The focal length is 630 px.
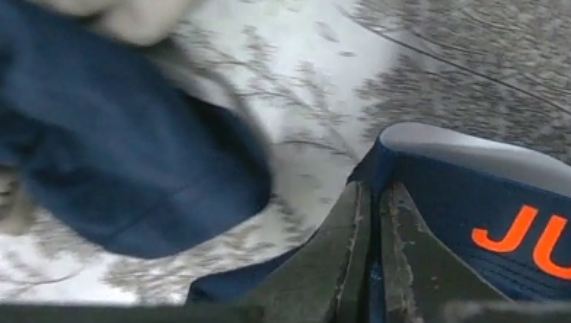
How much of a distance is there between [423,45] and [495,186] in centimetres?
6.9

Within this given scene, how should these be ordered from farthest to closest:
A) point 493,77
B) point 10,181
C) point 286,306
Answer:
point 10,181
point 493,77
point 286,306

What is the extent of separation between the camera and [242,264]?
0.28 meters

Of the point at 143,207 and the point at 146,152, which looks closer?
the point at 146,152

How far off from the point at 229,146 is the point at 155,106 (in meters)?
0.03

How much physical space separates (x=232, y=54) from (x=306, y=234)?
0.255ft

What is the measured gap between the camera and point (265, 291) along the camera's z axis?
0.289ft

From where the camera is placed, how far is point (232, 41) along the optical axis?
247 millimetres

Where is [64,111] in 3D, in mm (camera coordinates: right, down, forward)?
(-83, -20, 253)

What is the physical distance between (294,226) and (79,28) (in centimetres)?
11.0

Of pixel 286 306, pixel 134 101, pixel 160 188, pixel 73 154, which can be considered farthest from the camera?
pixel 73 154

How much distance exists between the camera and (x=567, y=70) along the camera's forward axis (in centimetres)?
19.1

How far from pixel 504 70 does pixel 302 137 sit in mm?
82

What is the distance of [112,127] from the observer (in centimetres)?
24.8

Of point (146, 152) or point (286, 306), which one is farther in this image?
point (146, 152)

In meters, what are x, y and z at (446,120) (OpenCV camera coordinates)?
(0.057, -0.015, 0.216)

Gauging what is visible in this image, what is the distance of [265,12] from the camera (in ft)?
0.78

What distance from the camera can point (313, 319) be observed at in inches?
2.92

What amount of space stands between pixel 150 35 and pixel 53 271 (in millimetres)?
156

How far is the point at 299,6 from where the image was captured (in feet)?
0.75

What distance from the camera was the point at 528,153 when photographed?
0.20 m

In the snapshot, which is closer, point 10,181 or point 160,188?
point 160,188

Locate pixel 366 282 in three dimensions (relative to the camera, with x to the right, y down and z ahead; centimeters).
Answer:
(1.2, 1.8, 9.5)
